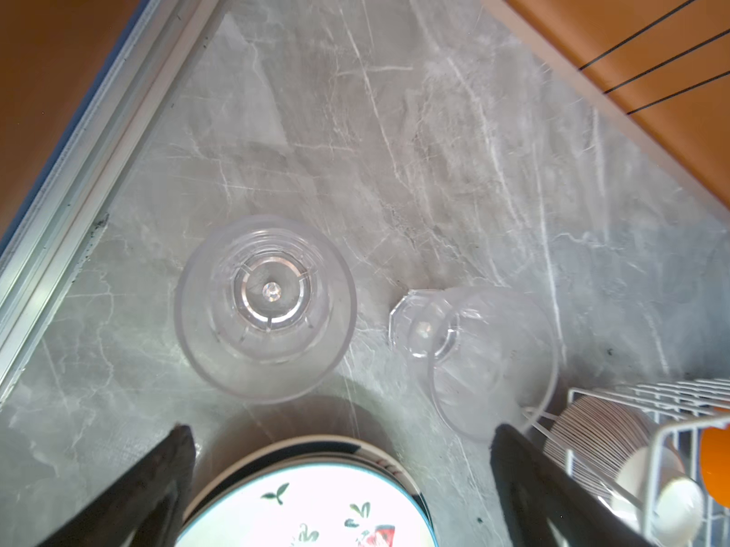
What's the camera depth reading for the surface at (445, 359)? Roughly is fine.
271 mm.
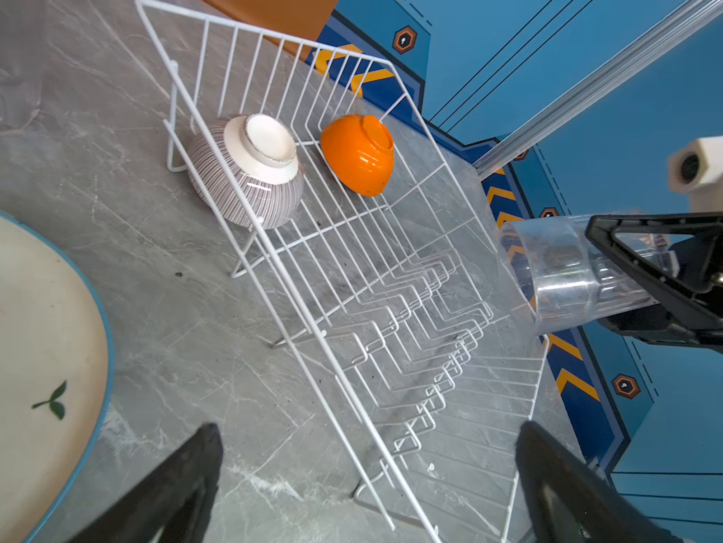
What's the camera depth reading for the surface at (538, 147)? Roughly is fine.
800 mm.
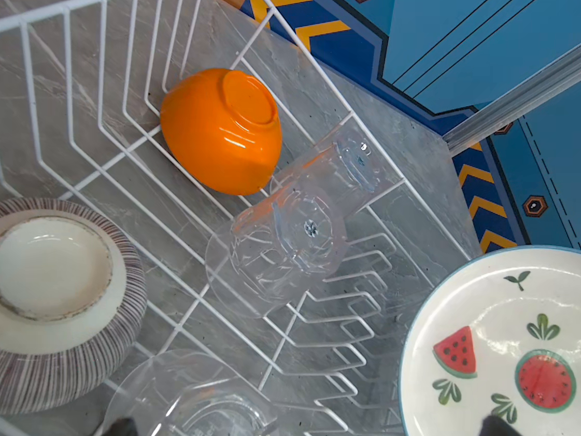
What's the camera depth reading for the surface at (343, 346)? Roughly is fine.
373 mm.
